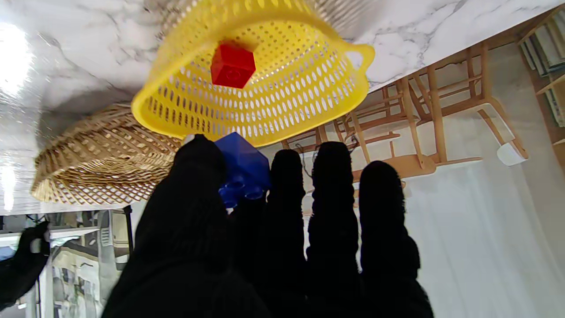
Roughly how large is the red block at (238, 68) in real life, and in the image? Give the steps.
Physical span ≈ 3.8 cm
Edge pixels: (212, 62), (254, 72)
Apparent span = √((254 - 212)² + (72 - 62)²) = 43 px
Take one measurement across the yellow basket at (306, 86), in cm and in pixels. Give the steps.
Physical span ≈ 14.8 cm
Edge pixels: (150, 73), (364, 73)
Apparent span = 364 - 150 = 214 px
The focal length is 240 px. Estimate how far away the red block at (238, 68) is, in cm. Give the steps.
Depth = focal length × physical span / apparent span = 240 × 3.8 / 43 = 21.2 cm
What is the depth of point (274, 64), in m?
0.249
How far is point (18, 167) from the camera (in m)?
0.394
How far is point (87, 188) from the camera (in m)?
0.430
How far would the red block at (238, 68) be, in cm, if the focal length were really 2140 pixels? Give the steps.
Depth = focal length × physical span / apparent span = 2140 × 3.8 / 43 = 189.1 cm
